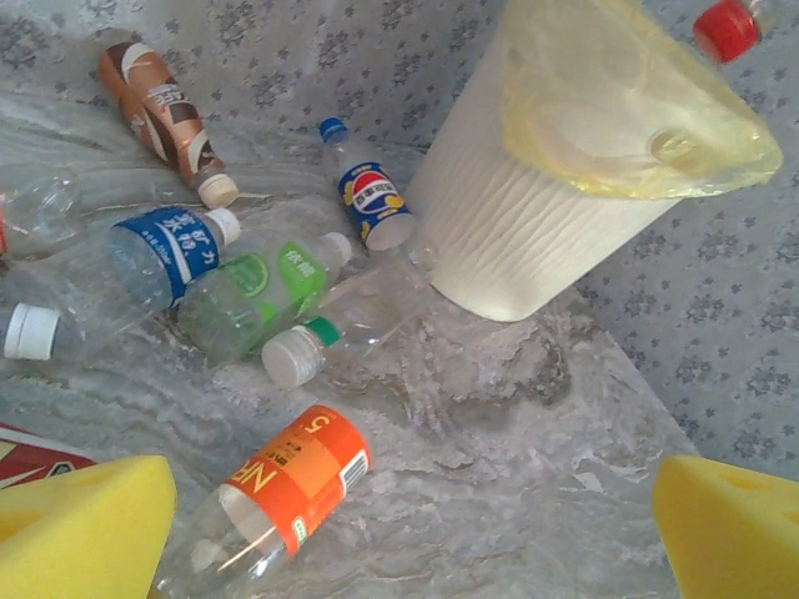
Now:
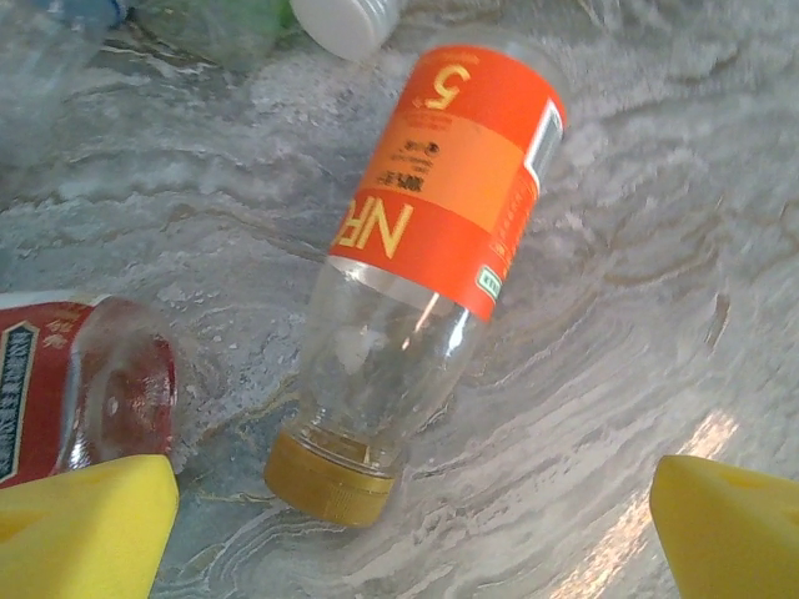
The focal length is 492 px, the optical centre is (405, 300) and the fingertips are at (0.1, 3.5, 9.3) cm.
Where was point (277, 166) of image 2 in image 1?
[209, 423]
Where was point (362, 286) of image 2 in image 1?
[226, 516]
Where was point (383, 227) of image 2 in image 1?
[258, 477]
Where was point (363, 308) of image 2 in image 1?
[220, 529]
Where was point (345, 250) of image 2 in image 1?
[233, 482]
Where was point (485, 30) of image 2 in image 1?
[352, 397]
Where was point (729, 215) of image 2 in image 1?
[445, 553]
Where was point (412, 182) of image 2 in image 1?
[282, 461]
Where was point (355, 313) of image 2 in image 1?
[214, 532]
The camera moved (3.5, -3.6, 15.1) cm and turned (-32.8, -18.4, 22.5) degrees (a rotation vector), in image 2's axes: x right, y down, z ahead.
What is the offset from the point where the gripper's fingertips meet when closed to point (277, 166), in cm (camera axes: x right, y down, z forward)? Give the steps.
In image 1: (209, 423)
Lens distortion: small
Without the rotation = (209, 423) rotated by (32.8, 18.4, -22.5) degrees = (380, 172)
Parallax in x = 380 - 277 = 103 px
Pixels from centre = 380 - 405 = -25 px
Depth = (focal length × move right - pixels from centre × move ahead) / parallax = (492 × 3.5 - (-25) × 15.1) / 103 = (1722 - (-377.5)) / 103 = 2099.5 / 103 = 20.4 cm
Right of the camera = (x - centre x) × depth / focal length = (277 - 405) × 20.4 / 492 = -5.3 cm
Down from the camera = (y - centre y) × depth / focal length = (166 - 300) × 20.4 / 492 = -5.6 cm
Offset = (right, down, depth) - fingertips = (-5.3, -5.6, 20.4) - (0.1, 3.5, 9.3) = (-5.4, -9.1, 11.1) cm
Is that point where the fingertips would close? no
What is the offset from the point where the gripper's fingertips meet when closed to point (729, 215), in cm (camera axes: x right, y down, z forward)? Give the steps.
In image 1: (445, 553)
Lens distortion: small
Without the rotation = (445, 553) rotated by (32.8, 18.4, -22.5) degrees = (643, 200)
Parallax in x = 643 - 729 = -86 px
Pixels from centre = 643 - 405 = 238 px
Depth = (focal length × move right - pixels from centre × move ahead) / parallax = (492 × 3.5 - 238 × 15.1) / (-86) = (1722 - 3593.8) / (-86) = -1871.8 / (-86) = 21.8 cm
Right of the camera ≈ 14.6 cm
Down from the camera ≈ -3.8 cm
Offset = (right, down, depth) - fingertips = (14.6, -3.8, 21.8) - (0.1, 3.5, 9.3) = (14.5, -7.3, 12.5) cm
Is that point where the fingertips would close? no
